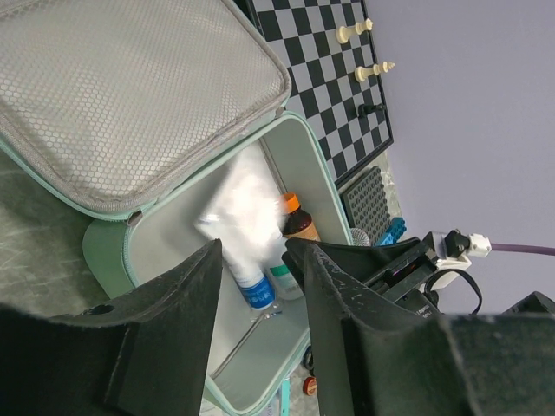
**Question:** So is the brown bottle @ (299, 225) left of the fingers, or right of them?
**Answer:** Right

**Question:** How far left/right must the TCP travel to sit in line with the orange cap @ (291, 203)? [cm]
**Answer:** 2 centimeters right

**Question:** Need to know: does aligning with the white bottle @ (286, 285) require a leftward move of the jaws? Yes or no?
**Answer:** No

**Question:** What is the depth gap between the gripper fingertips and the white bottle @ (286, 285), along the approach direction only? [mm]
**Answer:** Approximately 111 millimeters

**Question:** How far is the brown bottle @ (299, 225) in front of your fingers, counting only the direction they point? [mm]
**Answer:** Approximately 175 millimeters

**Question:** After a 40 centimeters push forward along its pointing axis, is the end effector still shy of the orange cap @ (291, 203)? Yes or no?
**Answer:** No

